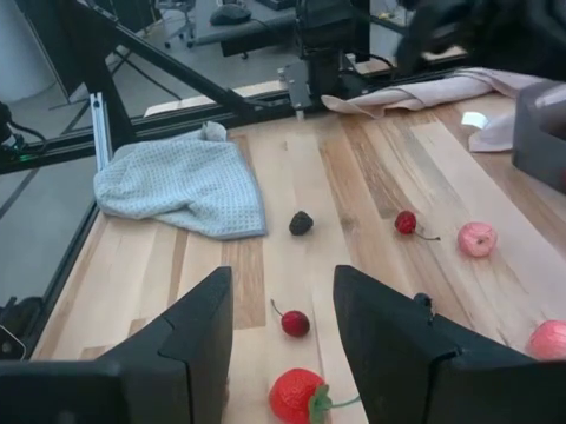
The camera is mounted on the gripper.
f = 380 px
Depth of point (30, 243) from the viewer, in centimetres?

about 192 cm

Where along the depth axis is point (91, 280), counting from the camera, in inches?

about 16 in

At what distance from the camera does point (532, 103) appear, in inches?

about 17 in

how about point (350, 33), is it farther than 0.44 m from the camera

yes

